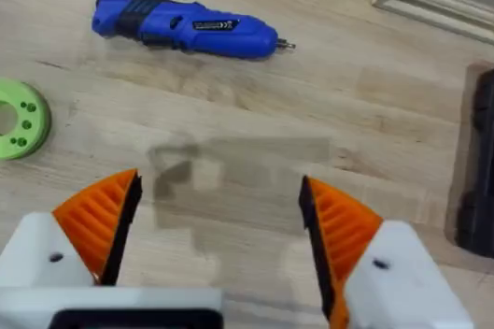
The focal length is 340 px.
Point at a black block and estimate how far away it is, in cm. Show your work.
Location: (486, 170)
Edge pixels: (484, 74), (484, 255)
Apparent size = 255 - 74 = 181 px
Physical size ≈ 22.9 cm
Distance = focal length × physical size / apparent size = 340 × 22.9 / 181 = 43.0 cm
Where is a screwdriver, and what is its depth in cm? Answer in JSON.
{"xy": [187, 27], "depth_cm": 37.3}
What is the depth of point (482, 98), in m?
0.438
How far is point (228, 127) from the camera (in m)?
0.417
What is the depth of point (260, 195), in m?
0.420
